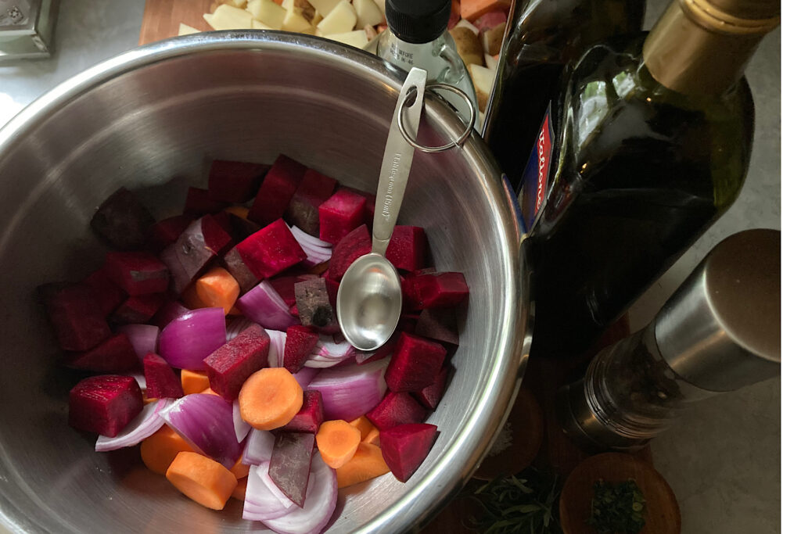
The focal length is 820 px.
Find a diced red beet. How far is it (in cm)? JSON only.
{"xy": [292, 464], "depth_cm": 37.5}
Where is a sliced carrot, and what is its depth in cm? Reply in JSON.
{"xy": [202, 479], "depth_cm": 36.4}
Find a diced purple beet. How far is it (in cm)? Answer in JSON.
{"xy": [237, 361], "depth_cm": 38.7}
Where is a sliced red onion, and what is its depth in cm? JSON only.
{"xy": [205, 426], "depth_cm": 38.5}
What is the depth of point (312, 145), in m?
0.439
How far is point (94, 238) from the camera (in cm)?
42.3
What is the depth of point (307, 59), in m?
0.383
